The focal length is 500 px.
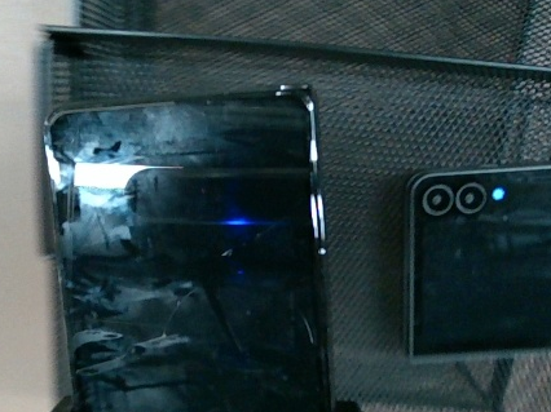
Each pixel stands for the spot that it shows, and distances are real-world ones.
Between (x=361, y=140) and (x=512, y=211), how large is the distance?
0.221 ft

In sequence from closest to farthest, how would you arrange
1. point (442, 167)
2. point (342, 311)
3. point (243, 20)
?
1. point (442, 167)
2. point (342, 311)
3. point (243, 20)

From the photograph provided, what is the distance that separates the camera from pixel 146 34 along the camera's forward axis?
17.7cm

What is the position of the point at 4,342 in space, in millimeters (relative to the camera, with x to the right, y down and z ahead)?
(-201, 102, 353)

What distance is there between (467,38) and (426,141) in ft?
0.492

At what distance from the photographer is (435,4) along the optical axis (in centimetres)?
32.6

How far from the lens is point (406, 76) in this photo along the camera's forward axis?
205 millimetres

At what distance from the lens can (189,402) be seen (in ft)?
0.460

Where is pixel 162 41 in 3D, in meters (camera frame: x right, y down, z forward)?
(-0.041, -0.059, 0.182)

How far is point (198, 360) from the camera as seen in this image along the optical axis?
140 mm

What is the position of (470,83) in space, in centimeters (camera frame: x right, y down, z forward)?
(7.7, -4.8, 20.5)

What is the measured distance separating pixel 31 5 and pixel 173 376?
10.87 inches

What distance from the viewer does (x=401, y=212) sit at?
0.224 metres

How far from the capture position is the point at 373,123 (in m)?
0.215

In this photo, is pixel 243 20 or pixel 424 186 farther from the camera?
pixel 243 20

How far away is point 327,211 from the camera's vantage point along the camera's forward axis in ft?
0.737

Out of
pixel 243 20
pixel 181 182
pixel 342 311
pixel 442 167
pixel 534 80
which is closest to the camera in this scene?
pixel 181 182

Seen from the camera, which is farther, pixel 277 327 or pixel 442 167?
pixel 442 167

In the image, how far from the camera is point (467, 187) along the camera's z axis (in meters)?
0.206

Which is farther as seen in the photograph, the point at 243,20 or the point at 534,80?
the point at 243,20

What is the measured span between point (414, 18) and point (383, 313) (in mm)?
195

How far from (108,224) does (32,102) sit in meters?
0.229
